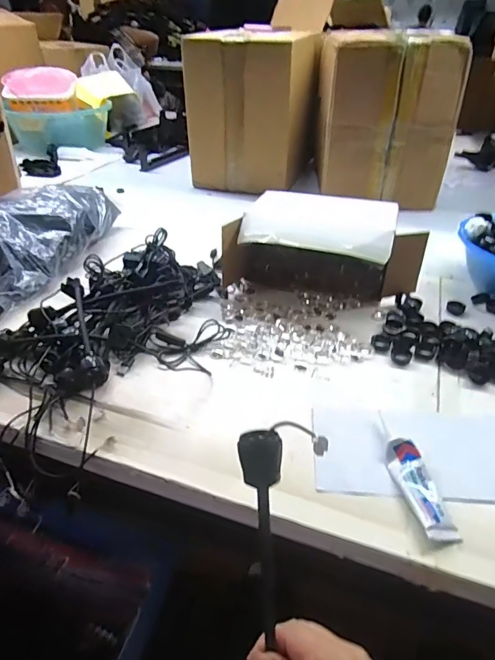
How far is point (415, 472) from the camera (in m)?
0.437
